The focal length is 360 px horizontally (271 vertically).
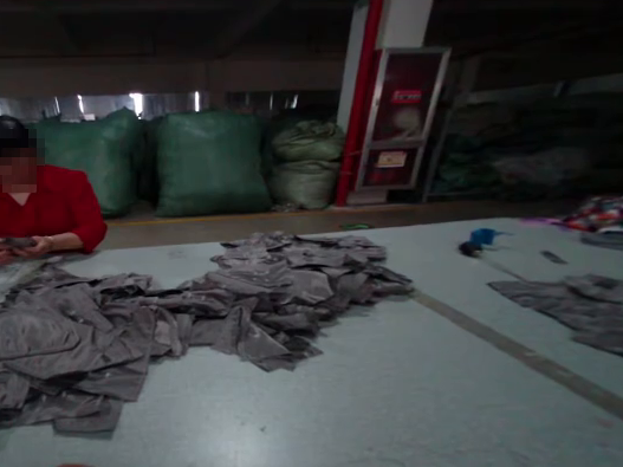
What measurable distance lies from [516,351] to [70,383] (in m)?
0.741

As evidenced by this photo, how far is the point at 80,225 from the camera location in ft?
3.295

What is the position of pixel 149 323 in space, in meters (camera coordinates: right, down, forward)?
(-0.270, 0.210, 0.579)

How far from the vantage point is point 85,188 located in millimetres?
1035

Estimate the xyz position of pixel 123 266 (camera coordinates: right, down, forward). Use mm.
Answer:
(-525, 124, 947)

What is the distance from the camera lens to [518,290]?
1082mm

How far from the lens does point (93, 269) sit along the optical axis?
0.886m

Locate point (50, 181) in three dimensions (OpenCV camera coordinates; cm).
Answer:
(-79.4, -23.1, 95.7)

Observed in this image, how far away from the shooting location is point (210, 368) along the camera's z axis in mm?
562

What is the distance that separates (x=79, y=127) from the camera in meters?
3.463

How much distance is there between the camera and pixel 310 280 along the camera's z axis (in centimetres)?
82.9

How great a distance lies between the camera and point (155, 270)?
93.9 centimetres

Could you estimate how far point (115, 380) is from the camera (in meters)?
0.470
